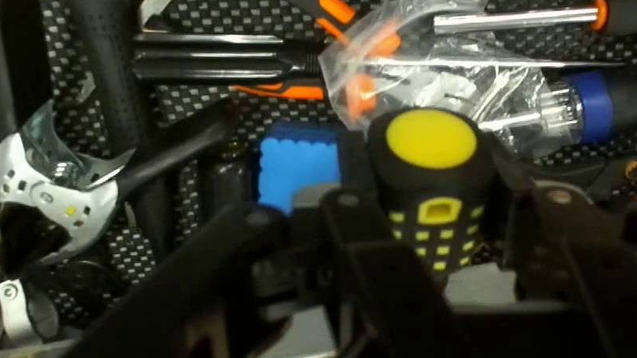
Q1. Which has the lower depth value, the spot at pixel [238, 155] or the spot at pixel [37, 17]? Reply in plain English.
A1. The spot at pixel [37, 17] is closer to the camera.

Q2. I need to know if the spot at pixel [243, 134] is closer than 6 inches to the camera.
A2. No.

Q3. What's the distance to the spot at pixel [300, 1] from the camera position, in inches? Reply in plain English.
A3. Somewhere near 12.1 inches.

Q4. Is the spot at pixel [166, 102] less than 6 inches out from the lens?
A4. No.

